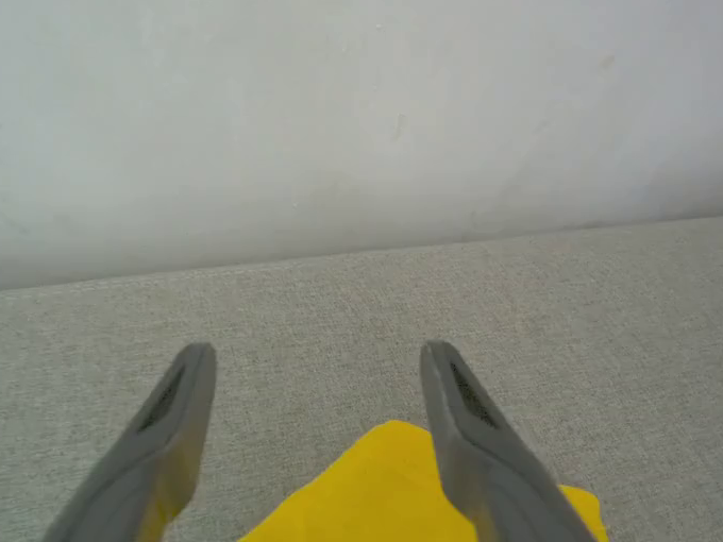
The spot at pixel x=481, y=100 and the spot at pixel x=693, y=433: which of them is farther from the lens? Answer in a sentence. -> Between the spot at pixel x=693, y=433 and the spot at pixel x=481, y=100, the one that lies farther from the camera is the spot at pixel x=481, y=100.
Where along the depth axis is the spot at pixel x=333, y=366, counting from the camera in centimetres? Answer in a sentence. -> Seen from the camera, the spot at pixel x=333, y=366 lies at a depth of 23.9 cm.
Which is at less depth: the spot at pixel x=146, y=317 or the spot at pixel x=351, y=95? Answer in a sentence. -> Looking at the spot at pixel x=146, y=317 and the spot at pixel x=351, y=95, the camera sits closer to the spot at pixel x=146, y=317.
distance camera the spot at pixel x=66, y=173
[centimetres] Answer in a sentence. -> Relative to the camera, the spot at pixel x=66, y=173 sits at a depth of 29.8 cm.
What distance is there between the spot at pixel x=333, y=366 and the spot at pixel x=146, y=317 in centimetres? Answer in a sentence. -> The straight-line distance between the spot at pixel x=333, y=366 and the spot at pixel x=146, y=317 is 9.1 cm.
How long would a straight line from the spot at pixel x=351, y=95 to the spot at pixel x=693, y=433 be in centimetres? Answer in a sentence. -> The spot at pixel x=351, y=95 and the spot at pixel x=693, y=433 sit about 24.2 cm from each other.
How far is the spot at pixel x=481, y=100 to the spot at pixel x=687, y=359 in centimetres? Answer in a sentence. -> From the spot at pixel x=481, y=100 to the spot at pixel x=687, y=359 it is 18.3 cm.
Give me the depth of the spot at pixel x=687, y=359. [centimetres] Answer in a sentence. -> Seen from the camera, the spot at pixel x=687, y=359 lies at a depth of 28.0 cm.
